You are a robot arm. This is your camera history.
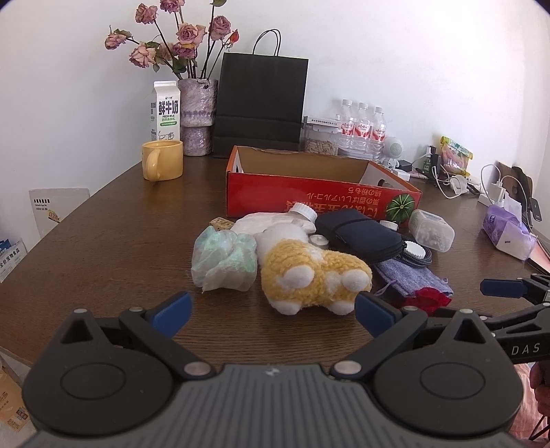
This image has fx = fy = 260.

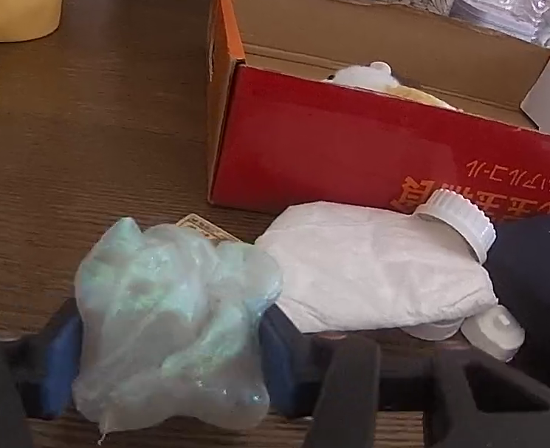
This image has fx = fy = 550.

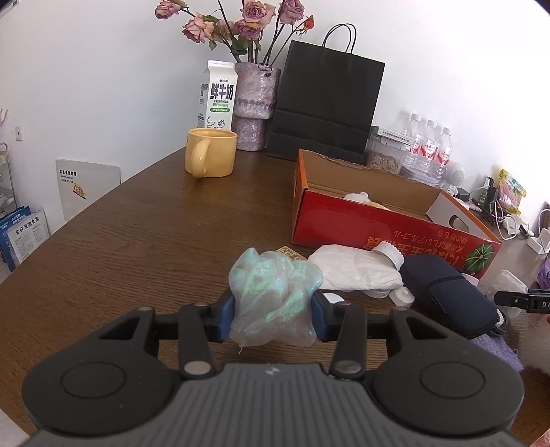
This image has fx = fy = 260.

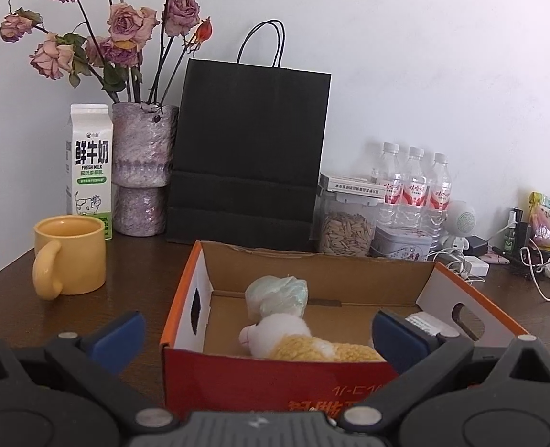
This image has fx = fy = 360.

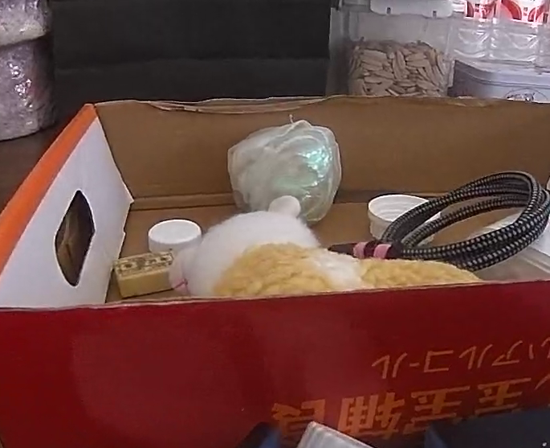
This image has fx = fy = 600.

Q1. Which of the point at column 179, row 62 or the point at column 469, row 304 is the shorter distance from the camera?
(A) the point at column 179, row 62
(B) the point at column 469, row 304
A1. (B)

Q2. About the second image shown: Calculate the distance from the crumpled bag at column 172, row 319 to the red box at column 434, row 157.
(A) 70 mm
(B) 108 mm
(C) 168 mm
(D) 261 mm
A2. (C)

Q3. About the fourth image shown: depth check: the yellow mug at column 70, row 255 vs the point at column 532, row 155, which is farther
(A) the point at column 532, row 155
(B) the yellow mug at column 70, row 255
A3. (A)

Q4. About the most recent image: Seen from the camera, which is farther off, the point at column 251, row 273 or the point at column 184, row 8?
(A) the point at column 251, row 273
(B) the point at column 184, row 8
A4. (B)

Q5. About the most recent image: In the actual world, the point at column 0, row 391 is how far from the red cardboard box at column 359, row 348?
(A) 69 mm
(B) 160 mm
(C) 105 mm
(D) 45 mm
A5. (C)

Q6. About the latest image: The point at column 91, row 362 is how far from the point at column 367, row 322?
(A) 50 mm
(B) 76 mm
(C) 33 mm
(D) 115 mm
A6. (B)

